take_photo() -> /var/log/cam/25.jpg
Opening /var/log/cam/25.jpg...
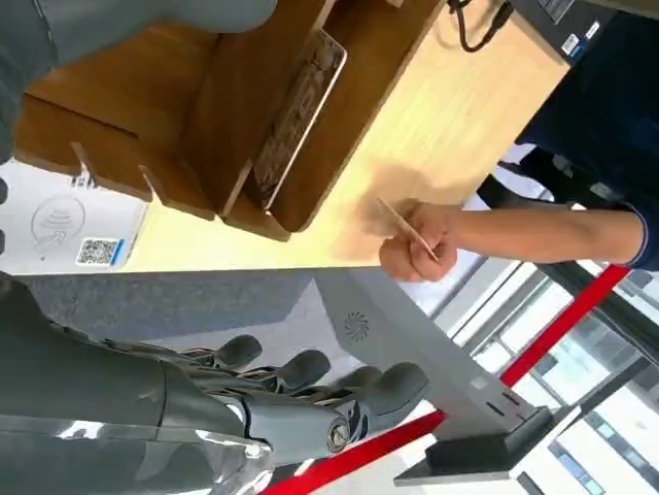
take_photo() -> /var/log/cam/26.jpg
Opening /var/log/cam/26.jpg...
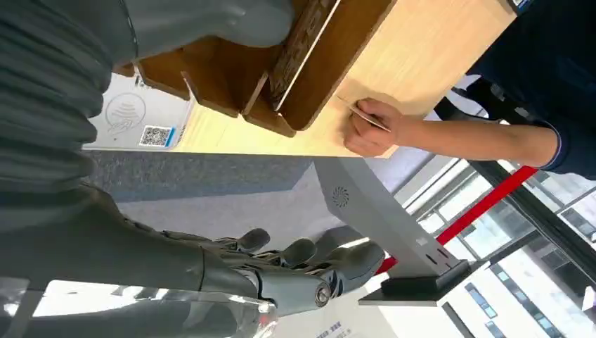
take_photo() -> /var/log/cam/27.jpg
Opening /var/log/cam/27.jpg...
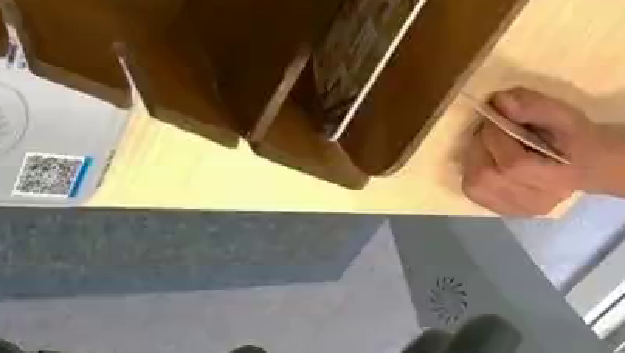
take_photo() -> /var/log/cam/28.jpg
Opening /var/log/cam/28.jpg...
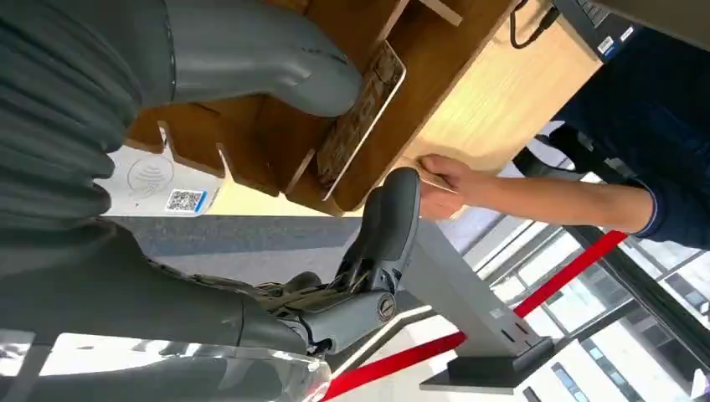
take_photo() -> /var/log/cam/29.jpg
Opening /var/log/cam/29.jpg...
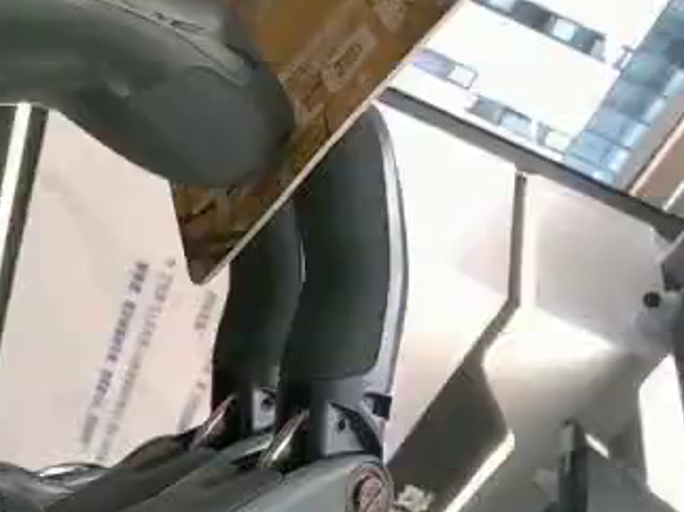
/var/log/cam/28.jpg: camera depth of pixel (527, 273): 3576 mm
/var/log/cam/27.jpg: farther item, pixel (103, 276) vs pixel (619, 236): pixel (619, 236)
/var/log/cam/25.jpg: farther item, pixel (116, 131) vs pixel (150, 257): pixel (150, 257)
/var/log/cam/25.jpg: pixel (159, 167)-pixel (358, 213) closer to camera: pixel (159, 167)
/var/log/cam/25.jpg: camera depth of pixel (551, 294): 3572 mm
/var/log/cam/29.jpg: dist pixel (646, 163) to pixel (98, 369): 2509 mm
